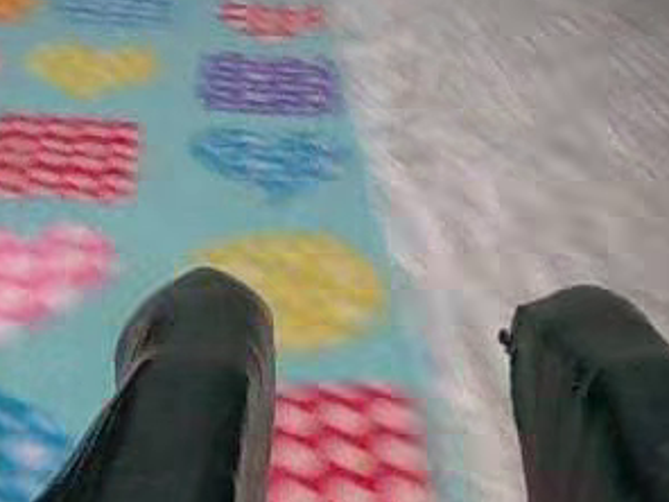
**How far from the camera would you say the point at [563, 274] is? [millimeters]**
664 millimeters

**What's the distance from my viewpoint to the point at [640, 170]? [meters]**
0.814 meters

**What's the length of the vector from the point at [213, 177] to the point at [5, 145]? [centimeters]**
17.6 centimeters

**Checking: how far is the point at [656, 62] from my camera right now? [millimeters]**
1051 millimeters

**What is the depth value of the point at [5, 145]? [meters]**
0.748 meters

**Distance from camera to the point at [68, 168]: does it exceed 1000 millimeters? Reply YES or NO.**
NO

